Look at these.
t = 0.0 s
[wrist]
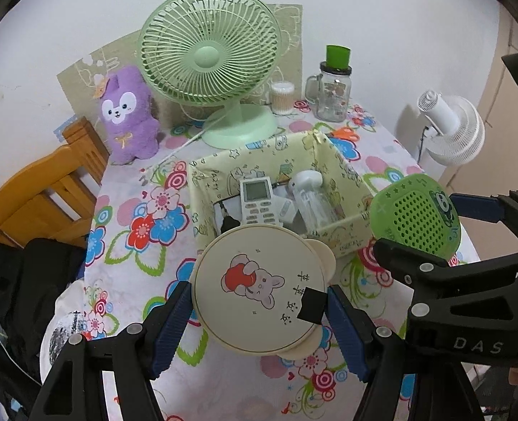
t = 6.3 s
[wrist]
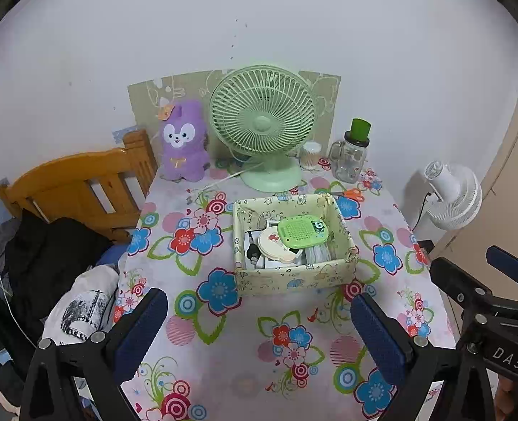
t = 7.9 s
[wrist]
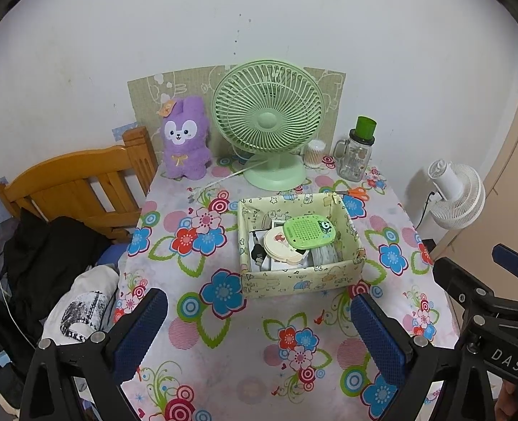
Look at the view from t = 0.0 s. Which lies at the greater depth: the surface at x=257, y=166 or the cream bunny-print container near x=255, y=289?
the surface at x=257, y=166
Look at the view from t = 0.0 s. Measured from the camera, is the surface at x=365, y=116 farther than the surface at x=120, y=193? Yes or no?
yes
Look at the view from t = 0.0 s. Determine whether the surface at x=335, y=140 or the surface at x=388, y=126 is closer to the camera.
the surface at x=335, y=140
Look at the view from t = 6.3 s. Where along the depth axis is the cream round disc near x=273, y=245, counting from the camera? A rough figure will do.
38 centimeters
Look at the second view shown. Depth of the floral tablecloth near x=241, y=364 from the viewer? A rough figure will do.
29 centimeters
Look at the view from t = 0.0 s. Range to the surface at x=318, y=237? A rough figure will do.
21 centimeters
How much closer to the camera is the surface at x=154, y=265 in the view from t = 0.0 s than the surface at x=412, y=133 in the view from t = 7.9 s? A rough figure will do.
34 centimeters
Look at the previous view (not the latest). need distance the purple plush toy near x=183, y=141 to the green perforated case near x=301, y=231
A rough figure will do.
38 centimeters
